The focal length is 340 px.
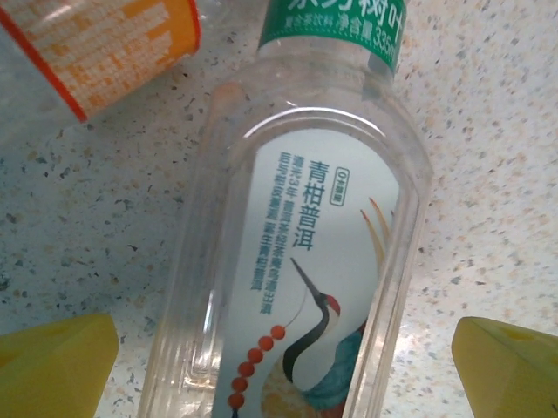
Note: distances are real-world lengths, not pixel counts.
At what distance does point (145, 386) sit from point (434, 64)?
16.6 centimetres

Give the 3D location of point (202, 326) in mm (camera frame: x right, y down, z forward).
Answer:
(-15, 23, 67)

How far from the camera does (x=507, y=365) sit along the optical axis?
72mm

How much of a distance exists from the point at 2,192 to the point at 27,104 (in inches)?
2.16

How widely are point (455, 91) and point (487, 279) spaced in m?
0.081

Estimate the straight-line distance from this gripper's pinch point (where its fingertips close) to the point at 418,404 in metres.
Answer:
0.086

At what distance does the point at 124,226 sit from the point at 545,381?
11.9cm

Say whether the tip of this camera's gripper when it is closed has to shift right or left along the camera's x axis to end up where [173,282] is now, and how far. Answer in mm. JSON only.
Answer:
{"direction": "left", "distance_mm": 38}

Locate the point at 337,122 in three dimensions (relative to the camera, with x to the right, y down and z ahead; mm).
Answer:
(12, -18, 70)

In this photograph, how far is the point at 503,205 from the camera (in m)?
0.146

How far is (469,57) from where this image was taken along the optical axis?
142mm

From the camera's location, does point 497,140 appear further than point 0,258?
Yes

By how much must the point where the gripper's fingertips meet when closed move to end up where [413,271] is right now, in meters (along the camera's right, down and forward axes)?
(0.054, -0.009, 0.045)

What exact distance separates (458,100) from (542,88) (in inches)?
1.70

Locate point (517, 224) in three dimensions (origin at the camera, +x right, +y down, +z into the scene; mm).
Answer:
(104, 7, 147)

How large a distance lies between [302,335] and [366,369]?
0.69 inches

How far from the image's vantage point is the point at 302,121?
69 mm

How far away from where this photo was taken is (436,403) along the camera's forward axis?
0.140 metres

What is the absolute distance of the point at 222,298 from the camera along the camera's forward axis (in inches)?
2.60

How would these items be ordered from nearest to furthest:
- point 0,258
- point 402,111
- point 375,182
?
point 375,182 → point 0,258 → point 402,111

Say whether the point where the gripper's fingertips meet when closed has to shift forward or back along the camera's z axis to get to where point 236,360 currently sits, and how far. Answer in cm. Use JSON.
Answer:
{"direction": "back", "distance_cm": 2.8}

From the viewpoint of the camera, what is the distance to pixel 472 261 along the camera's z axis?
0.143m

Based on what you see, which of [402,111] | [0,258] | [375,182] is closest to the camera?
[375,182]

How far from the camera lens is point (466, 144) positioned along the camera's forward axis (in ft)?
0.465

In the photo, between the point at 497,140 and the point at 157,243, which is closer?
the point at 157,243

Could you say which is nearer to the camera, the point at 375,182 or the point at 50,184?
the point at 375,182

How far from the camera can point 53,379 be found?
70 millimetres
